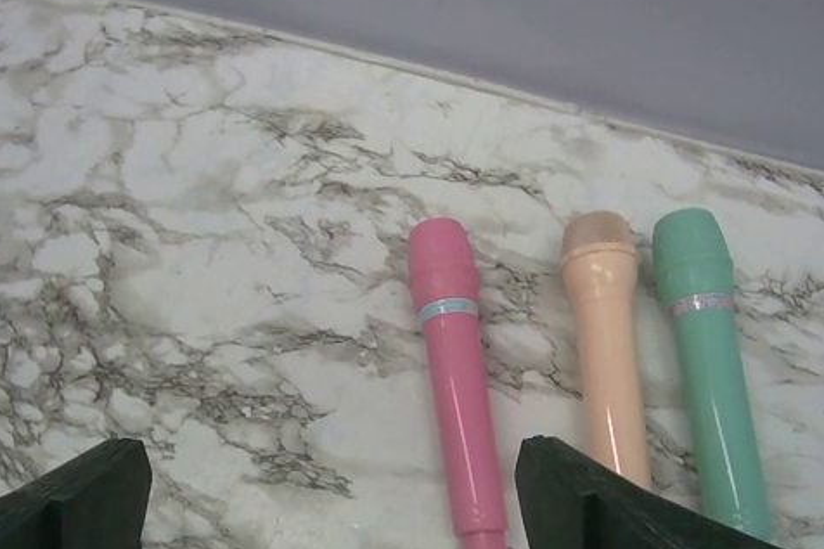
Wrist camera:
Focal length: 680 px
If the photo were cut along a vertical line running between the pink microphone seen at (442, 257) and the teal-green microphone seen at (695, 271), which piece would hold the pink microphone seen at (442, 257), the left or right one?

left

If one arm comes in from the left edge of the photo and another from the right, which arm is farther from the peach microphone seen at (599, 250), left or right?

left

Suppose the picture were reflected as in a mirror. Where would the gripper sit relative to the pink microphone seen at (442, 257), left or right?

right

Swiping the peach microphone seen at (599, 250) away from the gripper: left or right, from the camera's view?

right

